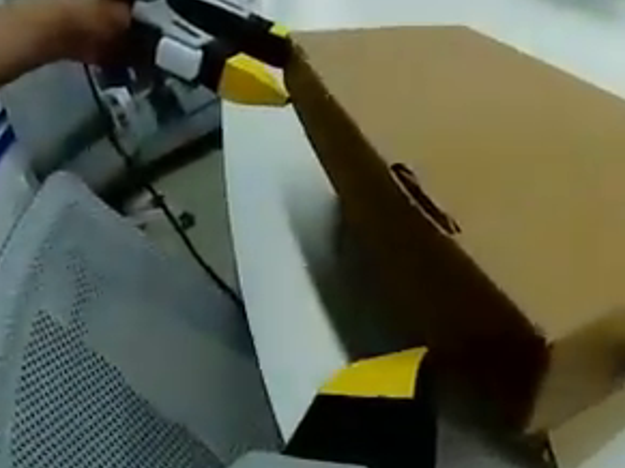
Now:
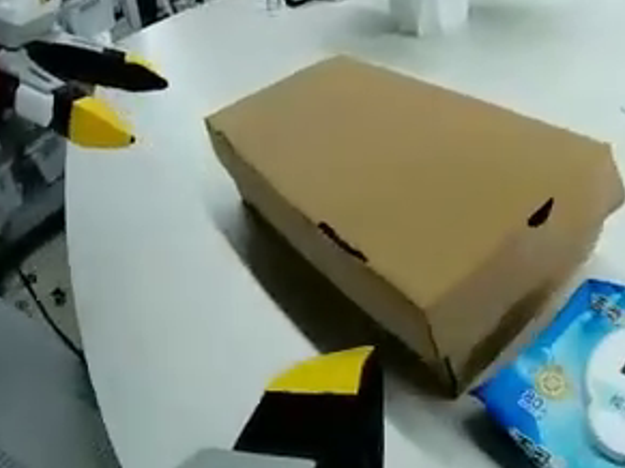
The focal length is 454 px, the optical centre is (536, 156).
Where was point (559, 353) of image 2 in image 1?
out of view
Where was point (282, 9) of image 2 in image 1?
out of view
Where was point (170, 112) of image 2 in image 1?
hidden
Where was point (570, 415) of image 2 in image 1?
out of view
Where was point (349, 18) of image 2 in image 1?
out of view
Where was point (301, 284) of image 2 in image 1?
hidden
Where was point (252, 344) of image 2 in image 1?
hidden
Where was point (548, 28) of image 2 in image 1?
out of view
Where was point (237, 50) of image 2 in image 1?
out of view
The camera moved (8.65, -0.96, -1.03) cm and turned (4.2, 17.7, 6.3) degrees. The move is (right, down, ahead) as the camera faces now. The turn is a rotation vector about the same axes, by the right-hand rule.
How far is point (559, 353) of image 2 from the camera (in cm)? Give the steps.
In image 1: out of view, so can't triangulate
Depth ≈ 21.4 cm
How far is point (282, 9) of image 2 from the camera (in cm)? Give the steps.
In image 1: out of view, so can't triangulate
Depth ≈ 100.8 cm
